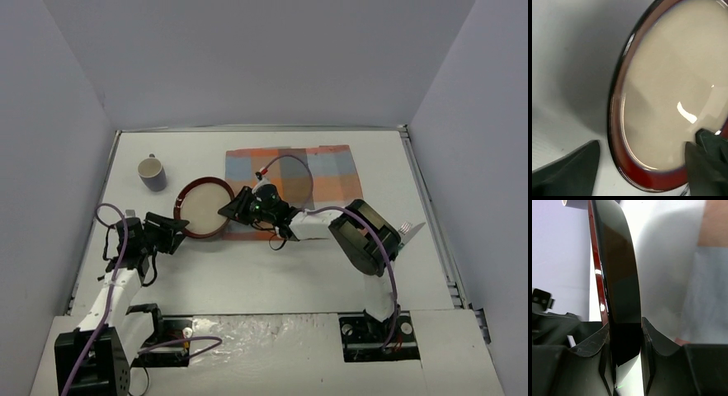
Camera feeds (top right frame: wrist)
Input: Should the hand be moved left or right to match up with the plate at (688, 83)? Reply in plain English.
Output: Compared with the jaws, the plate at (688, 83) is off to the right.
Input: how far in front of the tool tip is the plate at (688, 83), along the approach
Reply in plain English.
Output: For the fingertips to be even with the plate at (688, 83), the arm must advance 3.7 in.
